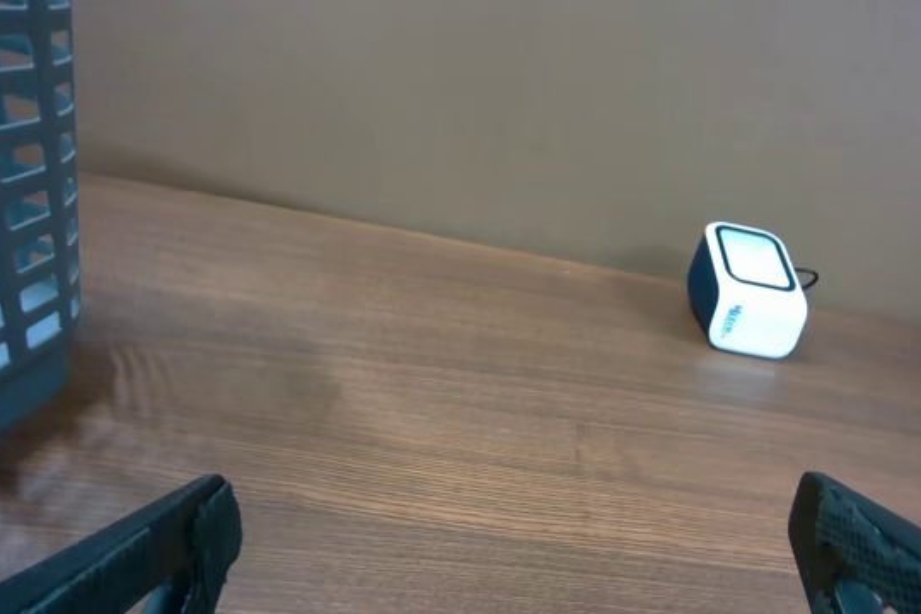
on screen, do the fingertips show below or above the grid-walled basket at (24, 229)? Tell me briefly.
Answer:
In the camera image, the fingertips are below the grid-walled basket at (24, 229).
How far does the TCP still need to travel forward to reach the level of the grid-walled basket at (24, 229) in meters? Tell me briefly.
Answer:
That'd be 0.174 metres.
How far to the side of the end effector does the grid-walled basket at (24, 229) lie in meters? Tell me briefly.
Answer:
0.228 metres to the left, approximately.
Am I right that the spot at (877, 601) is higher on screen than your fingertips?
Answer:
No.
